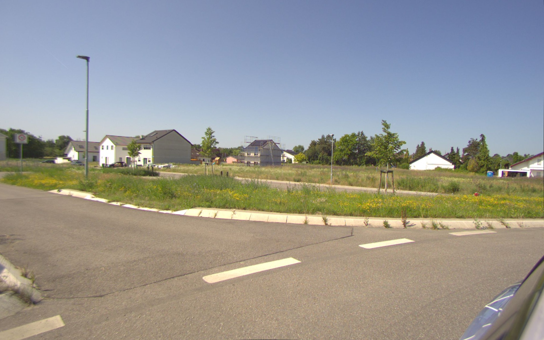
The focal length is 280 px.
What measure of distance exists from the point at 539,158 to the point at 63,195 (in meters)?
96.7

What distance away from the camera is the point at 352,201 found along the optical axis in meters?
8.62

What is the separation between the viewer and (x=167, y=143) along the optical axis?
65092 mm

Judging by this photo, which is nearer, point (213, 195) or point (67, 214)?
point (67, 214)

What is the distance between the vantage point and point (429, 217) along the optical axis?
7.66m

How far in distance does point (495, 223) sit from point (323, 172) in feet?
84.5

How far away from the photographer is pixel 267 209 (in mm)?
8185

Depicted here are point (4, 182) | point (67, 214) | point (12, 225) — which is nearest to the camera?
point (12, 225)

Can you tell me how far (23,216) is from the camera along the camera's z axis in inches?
284

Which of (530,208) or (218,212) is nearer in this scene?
(218,212)

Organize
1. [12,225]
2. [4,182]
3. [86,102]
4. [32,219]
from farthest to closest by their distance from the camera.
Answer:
[4,182] → [86,102] → [32,219] → [12,225]

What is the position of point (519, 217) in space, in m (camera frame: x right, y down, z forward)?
(7.35, 1.42, 8.23)

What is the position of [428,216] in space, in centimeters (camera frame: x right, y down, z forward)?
(448, 134, 788)

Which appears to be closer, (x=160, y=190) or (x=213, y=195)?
(x=213, y=195)

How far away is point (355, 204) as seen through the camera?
8.11m

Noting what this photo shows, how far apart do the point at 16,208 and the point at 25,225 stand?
308 centimetres

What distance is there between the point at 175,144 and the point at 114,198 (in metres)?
58.9

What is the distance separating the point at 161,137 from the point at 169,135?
1971mm

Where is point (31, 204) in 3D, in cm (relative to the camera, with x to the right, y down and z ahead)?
(-783, 119, 929)

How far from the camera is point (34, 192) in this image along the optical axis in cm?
1321

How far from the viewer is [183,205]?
29.2 ft

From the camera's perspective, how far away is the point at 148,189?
10898 mm

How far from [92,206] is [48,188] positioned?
299 inches
